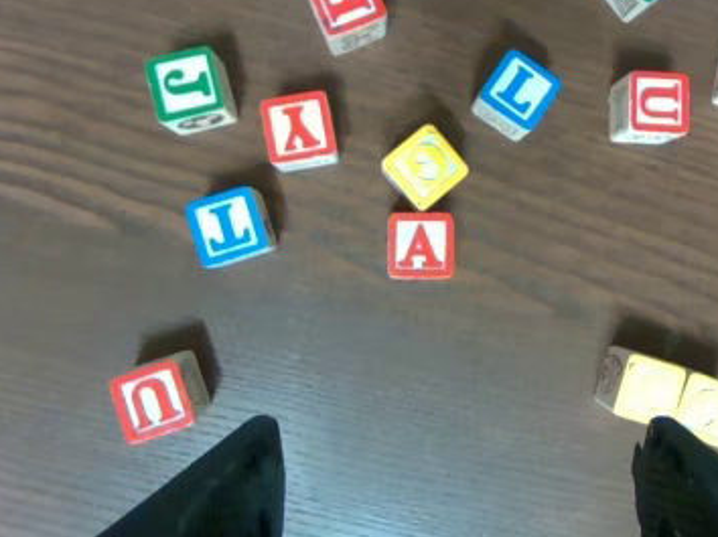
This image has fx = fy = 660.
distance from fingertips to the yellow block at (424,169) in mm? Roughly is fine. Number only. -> 220
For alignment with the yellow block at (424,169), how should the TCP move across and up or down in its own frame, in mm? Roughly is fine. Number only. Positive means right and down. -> -14, 41
